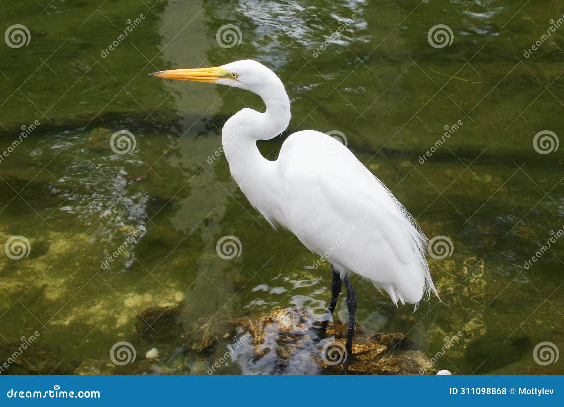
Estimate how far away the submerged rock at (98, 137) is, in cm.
546.9
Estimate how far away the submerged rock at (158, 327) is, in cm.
387.3
